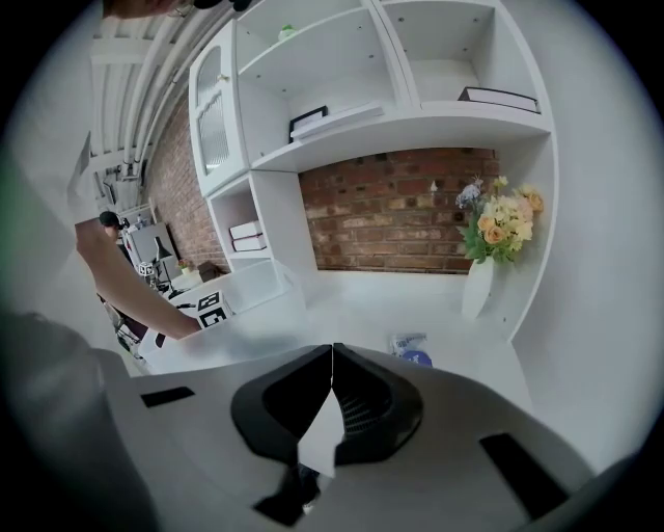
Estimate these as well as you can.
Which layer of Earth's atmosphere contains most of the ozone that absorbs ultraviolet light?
Most of that ozone is found in the stratosphere.
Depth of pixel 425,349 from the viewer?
Estimated at 30.5 centimetres.
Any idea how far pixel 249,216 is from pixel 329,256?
About 42.0 centimetres.
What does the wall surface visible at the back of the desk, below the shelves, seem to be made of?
It seems to be made of reddish-brown bricks.
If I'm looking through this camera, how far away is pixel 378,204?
The camera is 56.1 centimetres from pixel 378,204.
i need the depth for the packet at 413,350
The camera is 32.2 centimetres from the packet at 413,350.
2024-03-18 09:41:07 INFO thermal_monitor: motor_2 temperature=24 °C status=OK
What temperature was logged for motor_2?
24 °C
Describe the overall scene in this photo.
A gripper faces a white desk with white shelving above it and a vase of flowers on the right. An arm reaches in from the left next to a black-and-white patterned block. Further back on the left, there is a room with a person in a dark cap and white pipes along the ceiling.
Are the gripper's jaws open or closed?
Closed, or nearly so
